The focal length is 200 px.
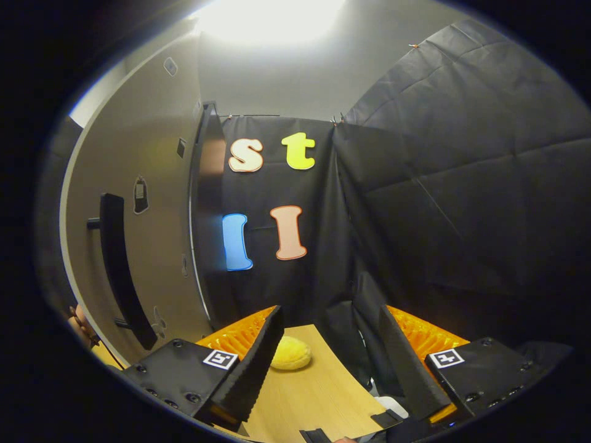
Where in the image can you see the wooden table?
(317, 394)

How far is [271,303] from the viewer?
911 mm

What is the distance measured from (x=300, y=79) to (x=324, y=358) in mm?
1821

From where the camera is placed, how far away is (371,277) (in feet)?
2.721

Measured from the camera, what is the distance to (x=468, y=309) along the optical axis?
1.063 ft

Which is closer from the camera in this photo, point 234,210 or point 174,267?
point 174,267

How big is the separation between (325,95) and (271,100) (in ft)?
1.318

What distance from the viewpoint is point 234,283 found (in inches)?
35.00

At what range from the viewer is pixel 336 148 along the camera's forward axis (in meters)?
1.087

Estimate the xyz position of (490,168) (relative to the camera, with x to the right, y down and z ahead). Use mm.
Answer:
(428, -146, 262)

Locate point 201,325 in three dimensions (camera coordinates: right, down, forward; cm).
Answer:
(-21.3, 24.4, 33.2)

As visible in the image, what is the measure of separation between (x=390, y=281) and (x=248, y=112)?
1.308 metres

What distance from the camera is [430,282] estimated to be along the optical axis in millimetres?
474

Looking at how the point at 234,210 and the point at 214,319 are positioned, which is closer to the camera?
the point at 214,319

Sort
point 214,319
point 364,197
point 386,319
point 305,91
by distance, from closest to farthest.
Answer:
1. point 386,319
2. point 214,319
3. point 364,197
4. point 305,91

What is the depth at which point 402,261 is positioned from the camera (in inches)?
23.68

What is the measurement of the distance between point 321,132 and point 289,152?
0.283 metres

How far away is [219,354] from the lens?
0.068 meters

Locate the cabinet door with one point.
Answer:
[139,246]
